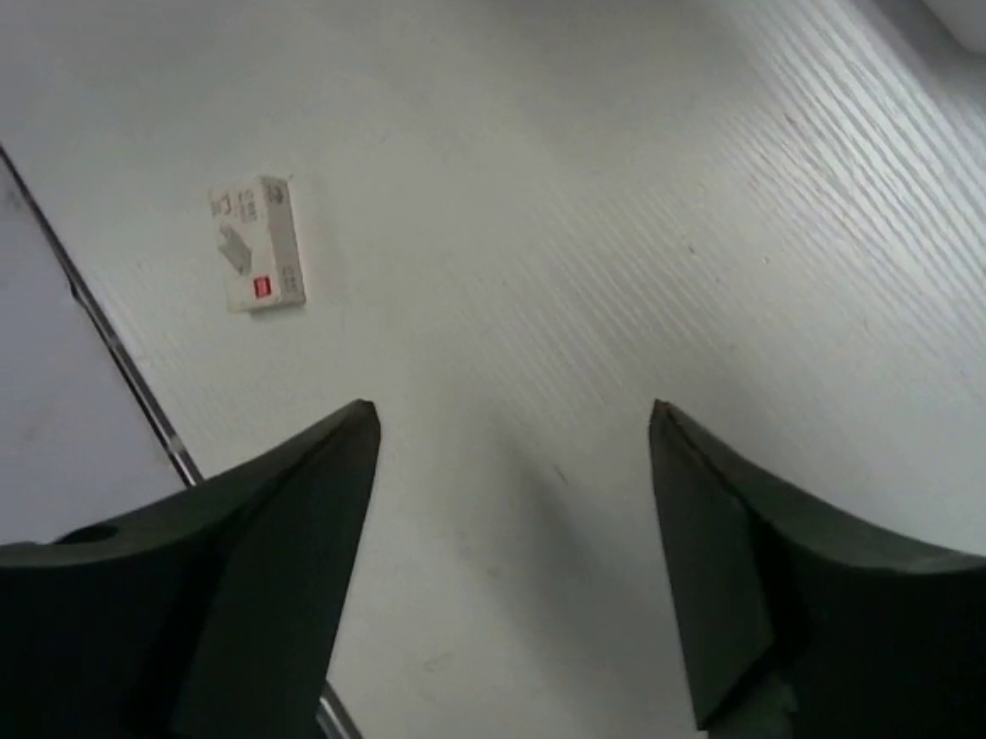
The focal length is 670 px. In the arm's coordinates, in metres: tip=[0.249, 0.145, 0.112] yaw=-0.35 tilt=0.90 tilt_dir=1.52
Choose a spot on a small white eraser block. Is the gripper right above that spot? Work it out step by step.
Small white eraser block: pixel (254, 213)
Going straight down, the gripper lands at: (618, 377)
Error right in the image ≈ -0.154 m
Error up in the image ≈ 0.064 m
Image right, in the arm's axes = (cos(yaw), sin(yaw)) = (cos(-0.35), sin(-0.35)) = (0.939, -0.343)
Image up, in the arm's axes = (-sin(yaw), cos(yaw)) = (0.343, 0.939)
Move = error right * image right + error up * image up = -0.154 * (0.939, -0.343) + 0.064 * (0.343, 0.939) = (-0.123, 0.113) m
Target = tip + move = (0.249, 0.145) + (-0.123, 0.113) = (0.126, 0.258) m
Length of the move = sqrt((-0.123)^2 + 0.113^2) = 0.167 m
Lined up (within 0.02 m)? 0.167 >= 0.02, so no
